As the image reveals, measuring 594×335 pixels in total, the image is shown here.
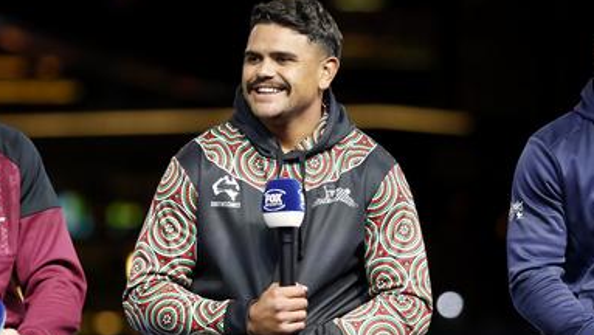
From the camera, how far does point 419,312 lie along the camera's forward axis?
933cm

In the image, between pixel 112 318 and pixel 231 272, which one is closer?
pixel 231 272

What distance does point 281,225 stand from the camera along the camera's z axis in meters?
8.62

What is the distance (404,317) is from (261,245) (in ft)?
1.44

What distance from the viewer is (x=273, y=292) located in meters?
8.87

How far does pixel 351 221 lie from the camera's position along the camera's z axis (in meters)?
9.45

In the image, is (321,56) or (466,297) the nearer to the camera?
(321,56)

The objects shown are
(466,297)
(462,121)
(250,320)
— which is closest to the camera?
(250,320)

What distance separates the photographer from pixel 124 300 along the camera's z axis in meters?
9.43

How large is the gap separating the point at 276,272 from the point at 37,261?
0.63 m

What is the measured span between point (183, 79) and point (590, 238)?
27.5 m

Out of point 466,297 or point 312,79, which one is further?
point 466,297

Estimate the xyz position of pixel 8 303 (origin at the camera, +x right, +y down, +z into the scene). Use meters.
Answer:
(-0.76, 0.36, 9.38)

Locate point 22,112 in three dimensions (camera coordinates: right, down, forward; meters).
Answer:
(-2.56, -0.51, 33.09)

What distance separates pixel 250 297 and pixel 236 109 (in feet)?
2.18

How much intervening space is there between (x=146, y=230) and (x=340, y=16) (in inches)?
1190

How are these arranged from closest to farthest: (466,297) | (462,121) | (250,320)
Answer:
(250,320)
(466,297)
(462,121)

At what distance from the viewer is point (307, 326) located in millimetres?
9263

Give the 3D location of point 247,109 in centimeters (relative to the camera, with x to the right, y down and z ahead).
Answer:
(-14, -16, 977)

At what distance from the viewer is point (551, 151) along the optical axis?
998cm

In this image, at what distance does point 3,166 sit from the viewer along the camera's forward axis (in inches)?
372

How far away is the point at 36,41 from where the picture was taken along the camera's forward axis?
3669 centimetres

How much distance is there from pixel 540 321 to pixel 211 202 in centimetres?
96
